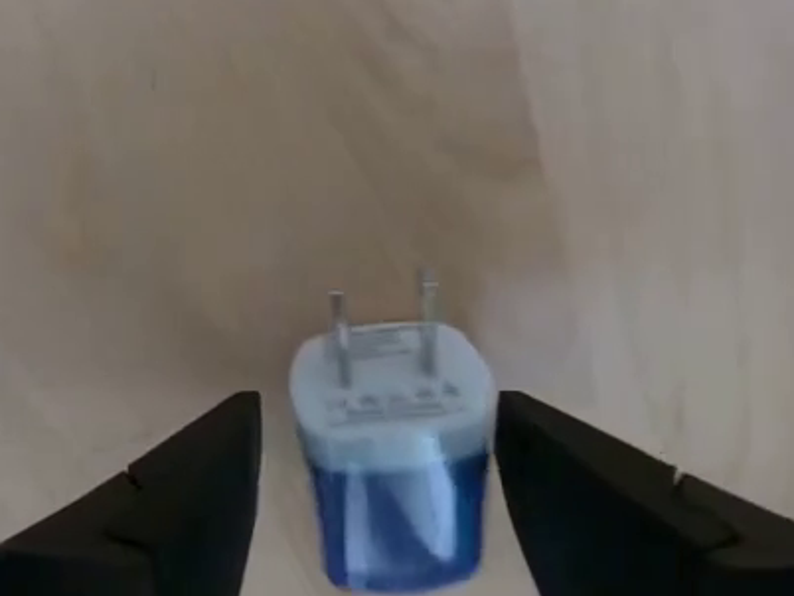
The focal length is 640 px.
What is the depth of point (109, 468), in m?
0.12
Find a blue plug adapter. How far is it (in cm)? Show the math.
Location: (394, 466)
Edges: (304, 455), (494, 418)
Size in pixels = sqrt((494 - 304)^2 + (455 - 418)^2) = 194 px
Real size: about 2.6 cm
Depth = focal length * real size / size in pixels = 640 * 2.6 / 194 = 8.6 cm
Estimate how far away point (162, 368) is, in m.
0.11
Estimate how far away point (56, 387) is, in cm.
11.2
